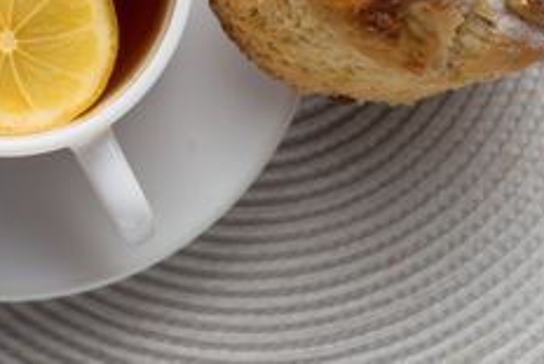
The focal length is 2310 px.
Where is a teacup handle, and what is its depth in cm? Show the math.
Pixel: (116, 186)
Edges: (92, 139), (144, 238)
Size in pixels = sqrt((144 - 92)^2 + (238 - 139)^2) = 112 px
Actual size ≈ 2.6 cm
Distance from the camera = focal length * actual size / size in pixels = 2310 * 2.6 / 112 = 53.6 cm
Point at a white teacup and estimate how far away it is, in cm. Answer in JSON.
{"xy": [106, 109], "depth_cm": 53.1}
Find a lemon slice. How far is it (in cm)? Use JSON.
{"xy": [19, 36], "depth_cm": 54.2}
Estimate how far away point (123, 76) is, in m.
0.55
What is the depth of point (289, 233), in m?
0.61
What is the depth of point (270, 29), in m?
0.54
